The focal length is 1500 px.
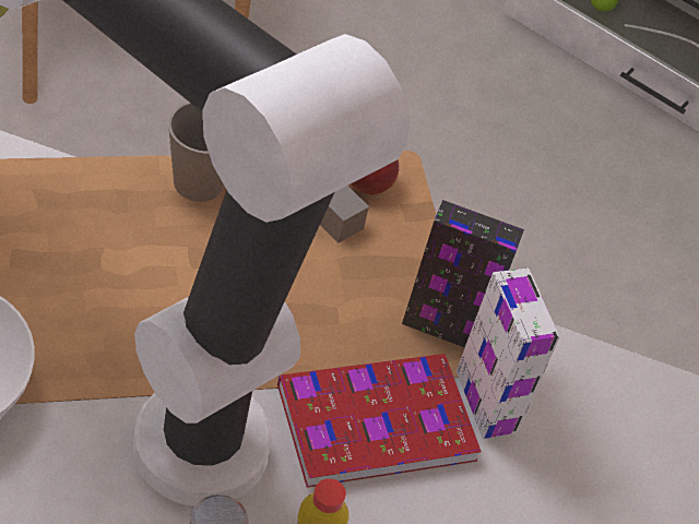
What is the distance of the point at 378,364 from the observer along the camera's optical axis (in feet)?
5.42

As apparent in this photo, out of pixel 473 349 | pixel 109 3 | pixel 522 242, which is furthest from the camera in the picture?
pixel 522 242

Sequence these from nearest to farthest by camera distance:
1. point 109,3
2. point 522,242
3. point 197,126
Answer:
point 109,3, point 197,126, point 522,242

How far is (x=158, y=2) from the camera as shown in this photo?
120.3 cm

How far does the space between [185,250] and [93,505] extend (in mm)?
351

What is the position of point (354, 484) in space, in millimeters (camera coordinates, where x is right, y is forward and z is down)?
(5, 1573, 233)

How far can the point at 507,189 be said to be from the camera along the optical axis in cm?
291.0

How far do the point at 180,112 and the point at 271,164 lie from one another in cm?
68.3

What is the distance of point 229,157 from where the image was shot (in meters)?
1.13

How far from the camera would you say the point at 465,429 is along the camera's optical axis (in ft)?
5.30

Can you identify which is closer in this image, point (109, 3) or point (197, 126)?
point (109, 3)

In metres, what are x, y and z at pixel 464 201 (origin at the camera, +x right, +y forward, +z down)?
(0.221, 2.871, -0.116)

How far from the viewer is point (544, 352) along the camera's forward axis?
1.52 m

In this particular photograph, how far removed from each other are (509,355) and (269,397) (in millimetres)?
272

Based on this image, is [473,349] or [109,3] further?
[473,349]

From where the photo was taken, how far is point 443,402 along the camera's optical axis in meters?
1.63

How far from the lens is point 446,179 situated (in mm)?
2900

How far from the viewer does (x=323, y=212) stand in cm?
119.8

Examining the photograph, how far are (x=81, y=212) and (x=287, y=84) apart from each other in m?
0.71

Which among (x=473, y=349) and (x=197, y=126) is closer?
(x=473, y=349)

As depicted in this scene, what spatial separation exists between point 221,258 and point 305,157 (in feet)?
0.66

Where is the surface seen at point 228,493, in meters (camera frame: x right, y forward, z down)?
(-0.122, 1.516, 0.235)

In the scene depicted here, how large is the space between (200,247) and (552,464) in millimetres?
474
